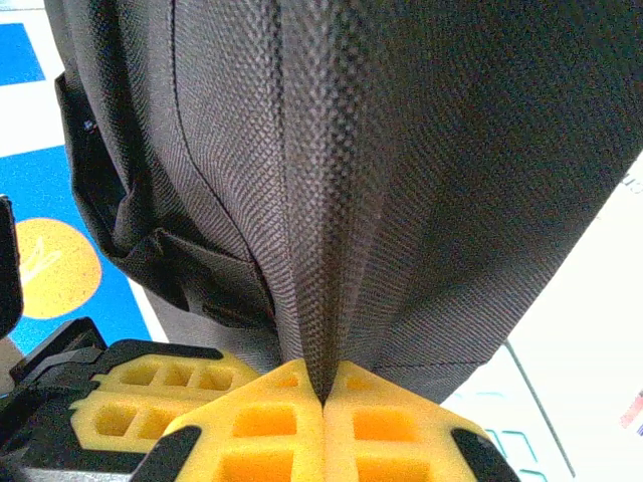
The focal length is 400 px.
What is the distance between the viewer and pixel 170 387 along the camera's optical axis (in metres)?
0.122

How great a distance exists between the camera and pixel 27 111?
0.637 meters

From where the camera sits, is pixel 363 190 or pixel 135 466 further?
pixel 135 466

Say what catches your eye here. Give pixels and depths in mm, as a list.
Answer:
- bag [332,201]: 62 mm

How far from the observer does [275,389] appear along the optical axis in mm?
77

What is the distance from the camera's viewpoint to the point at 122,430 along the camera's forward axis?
0.366ft

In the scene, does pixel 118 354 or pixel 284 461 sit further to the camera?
pixel 118 354

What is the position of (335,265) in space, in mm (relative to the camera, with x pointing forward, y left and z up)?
(67, -3, -4)

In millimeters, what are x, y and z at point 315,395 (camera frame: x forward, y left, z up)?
(74, 1, -29)

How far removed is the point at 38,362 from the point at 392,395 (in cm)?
13.3

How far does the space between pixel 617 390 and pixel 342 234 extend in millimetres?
168

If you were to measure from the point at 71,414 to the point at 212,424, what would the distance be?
71mm

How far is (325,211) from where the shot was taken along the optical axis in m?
0.063

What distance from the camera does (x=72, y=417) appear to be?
0.356ft

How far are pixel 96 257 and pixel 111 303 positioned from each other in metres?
0.083

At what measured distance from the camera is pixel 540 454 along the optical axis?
0.210m

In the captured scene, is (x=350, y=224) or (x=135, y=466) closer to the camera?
(x=350, y=224)

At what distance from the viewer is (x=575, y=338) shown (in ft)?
0.560
